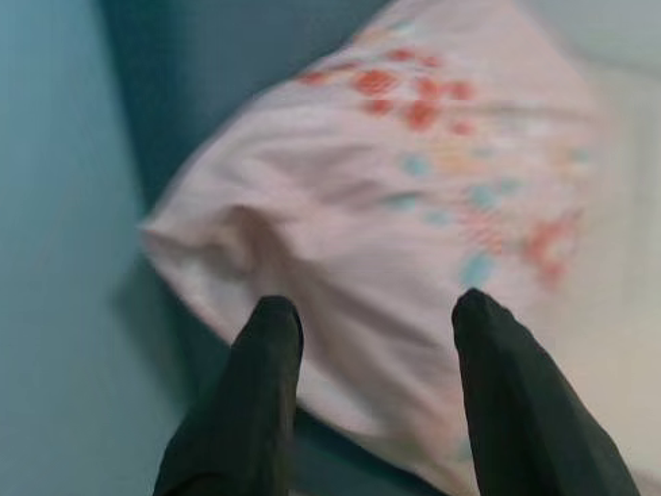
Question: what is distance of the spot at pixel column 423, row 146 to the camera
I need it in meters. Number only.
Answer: 0.503

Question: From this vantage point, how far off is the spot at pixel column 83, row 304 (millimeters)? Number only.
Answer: 552

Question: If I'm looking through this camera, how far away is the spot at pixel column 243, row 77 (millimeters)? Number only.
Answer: 496

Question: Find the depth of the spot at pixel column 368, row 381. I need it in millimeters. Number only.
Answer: 513

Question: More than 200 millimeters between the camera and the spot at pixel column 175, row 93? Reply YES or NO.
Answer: YES

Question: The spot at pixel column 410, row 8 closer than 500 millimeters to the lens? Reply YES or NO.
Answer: NO

